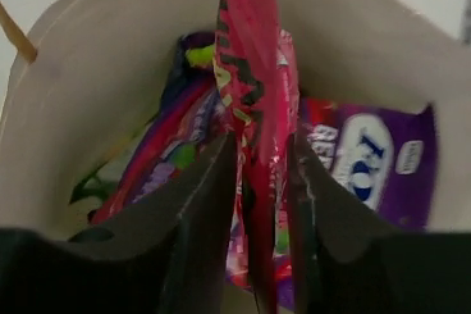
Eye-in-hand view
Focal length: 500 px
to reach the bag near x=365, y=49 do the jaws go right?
yes
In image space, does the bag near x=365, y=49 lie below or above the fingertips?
above
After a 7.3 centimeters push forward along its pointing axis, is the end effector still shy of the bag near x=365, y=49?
yes
